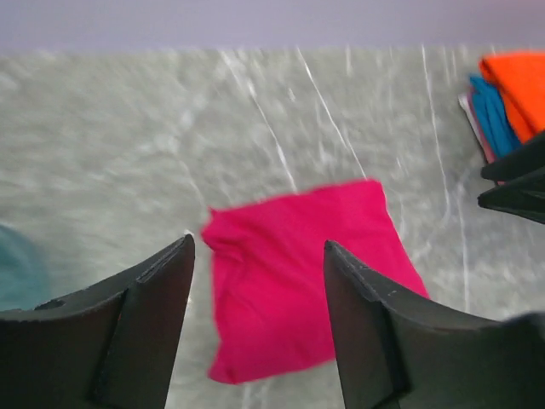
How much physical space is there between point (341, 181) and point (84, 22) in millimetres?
389

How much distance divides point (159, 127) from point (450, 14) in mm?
498

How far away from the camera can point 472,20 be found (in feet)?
1.836

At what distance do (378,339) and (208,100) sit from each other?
438 millimetres

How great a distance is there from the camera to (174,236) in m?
0.391

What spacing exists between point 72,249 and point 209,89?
269mm

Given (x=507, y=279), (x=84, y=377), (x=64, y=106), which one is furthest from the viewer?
(x=507, y=279)

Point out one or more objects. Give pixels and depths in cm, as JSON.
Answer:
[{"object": "shirt", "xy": [306, 281], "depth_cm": 37.3}]

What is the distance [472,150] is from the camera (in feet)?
1.759

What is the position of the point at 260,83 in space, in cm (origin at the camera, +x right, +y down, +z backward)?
(-1.6, -18.1, -48.7)

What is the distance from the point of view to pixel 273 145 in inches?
18.08

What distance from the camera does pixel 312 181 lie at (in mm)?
454

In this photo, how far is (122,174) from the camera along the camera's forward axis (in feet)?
1.315

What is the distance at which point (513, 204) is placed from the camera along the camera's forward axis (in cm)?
29.5

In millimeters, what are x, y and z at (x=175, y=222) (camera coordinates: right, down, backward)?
(-114, 19, -397)

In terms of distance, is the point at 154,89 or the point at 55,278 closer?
the point at 55,278

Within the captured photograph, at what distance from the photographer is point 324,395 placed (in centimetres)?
37.2

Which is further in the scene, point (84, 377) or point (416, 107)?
point (416, 107)
